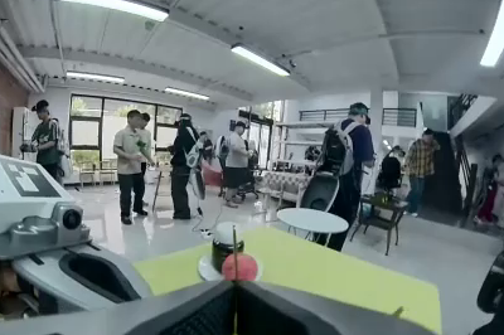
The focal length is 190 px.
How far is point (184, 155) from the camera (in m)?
2.33
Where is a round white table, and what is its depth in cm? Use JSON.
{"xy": [323, 222], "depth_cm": 115.3}
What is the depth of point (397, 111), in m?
4.12
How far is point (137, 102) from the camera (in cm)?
422.6
